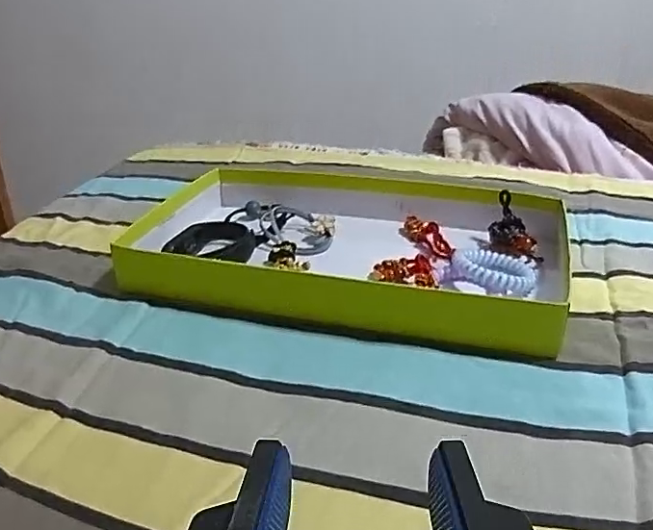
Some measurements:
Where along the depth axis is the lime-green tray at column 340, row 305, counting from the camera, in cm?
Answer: The camera is 31.9 centimetres from the lime-green tray at column 340, row 305.
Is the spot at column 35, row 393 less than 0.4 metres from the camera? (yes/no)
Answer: Yes
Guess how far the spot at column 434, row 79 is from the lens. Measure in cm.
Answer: Depth: 147.6 centimetres.
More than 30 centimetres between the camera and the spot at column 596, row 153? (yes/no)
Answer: Yes
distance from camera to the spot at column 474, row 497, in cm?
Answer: 9.5 centimetres from the camera.
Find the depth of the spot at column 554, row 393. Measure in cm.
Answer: I'd say 26.9 centimetres.
